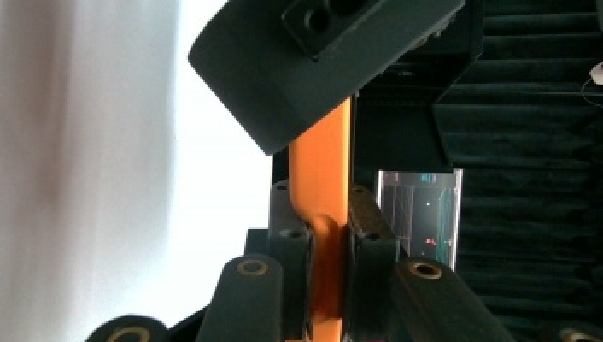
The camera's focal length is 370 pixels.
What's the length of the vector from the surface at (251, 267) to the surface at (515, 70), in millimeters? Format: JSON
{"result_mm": 2003}
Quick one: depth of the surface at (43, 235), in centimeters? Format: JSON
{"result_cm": 12.2}
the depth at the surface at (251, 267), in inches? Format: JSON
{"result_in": 2.7}
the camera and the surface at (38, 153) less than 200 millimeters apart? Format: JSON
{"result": true}
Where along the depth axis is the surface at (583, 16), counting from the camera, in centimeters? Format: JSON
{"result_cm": 173.5}
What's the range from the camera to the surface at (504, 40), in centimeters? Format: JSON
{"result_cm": 175.0}
